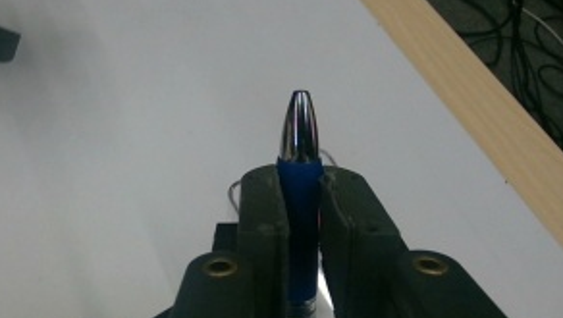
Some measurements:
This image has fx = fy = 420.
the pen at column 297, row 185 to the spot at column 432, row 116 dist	0.32 m
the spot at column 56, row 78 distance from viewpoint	0.35 m
